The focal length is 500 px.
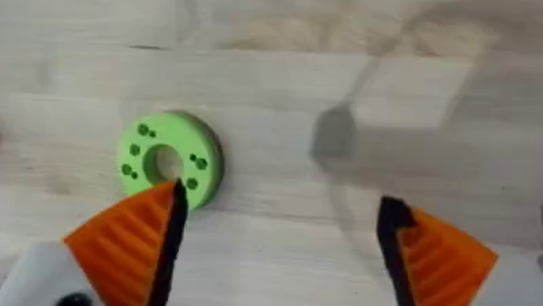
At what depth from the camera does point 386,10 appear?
0.367 metres

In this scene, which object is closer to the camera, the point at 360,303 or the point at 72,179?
the point at 360,303

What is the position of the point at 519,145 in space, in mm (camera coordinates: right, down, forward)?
(177, -5, 354)

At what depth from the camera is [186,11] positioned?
409mm

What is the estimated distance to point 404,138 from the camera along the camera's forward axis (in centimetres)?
37.5

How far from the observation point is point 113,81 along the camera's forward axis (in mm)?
434

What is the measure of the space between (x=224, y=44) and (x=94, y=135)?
146mm

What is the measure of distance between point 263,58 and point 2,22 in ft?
0.810

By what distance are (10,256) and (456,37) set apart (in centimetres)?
45.2

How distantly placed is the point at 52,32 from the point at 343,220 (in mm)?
299

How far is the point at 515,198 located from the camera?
0.359m

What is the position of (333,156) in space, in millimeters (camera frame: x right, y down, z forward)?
(49, 3, 391)

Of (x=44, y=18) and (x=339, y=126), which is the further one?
(x=44, y=18)

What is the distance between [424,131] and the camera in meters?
0.370

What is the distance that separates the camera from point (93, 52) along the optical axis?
43.6cm

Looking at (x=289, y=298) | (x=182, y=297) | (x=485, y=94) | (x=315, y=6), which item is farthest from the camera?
(x=182, y=297)

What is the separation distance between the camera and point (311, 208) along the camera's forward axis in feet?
1.318

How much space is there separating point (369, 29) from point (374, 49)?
15 millimetres

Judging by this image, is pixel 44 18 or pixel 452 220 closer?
pixel 452 220

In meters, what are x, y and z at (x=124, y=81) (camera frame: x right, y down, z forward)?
(-0.125, -0.061, 0.431)

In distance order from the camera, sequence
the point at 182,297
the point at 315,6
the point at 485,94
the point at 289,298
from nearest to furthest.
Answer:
the point at 485,94, the point at 315,6, the point at 289,298, the point at 182,297

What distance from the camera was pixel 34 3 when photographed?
445 mm

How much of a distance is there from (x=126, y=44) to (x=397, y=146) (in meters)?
0.239
